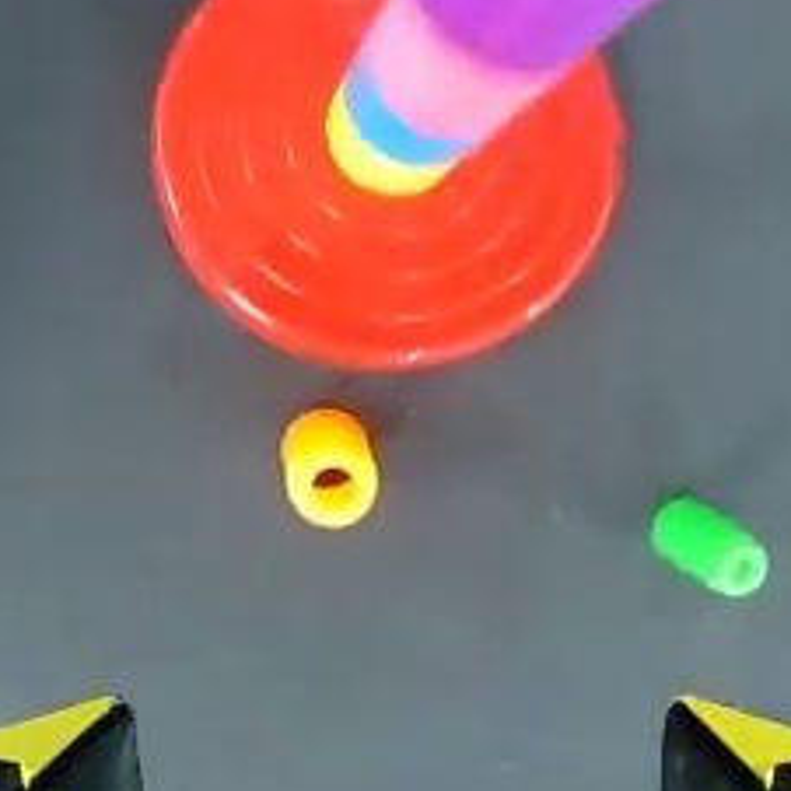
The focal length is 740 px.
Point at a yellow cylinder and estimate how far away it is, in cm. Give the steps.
Location: (327, 456)
Edge pixels: (285, 467), (376, 467)
Apparent span = 376 - 285 = 91 px
Real span ≈ 2.8 cm
Depth = focal length * real span / apparent span = 740 * 2.8 / 91 = 22.8 cm
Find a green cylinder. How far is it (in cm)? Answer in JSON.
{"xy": [694, 537], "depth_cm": 28.7}
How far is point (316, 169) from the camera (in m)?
0.233
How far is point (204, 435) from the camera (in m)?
0.270
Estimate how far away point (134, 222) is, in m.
0.247
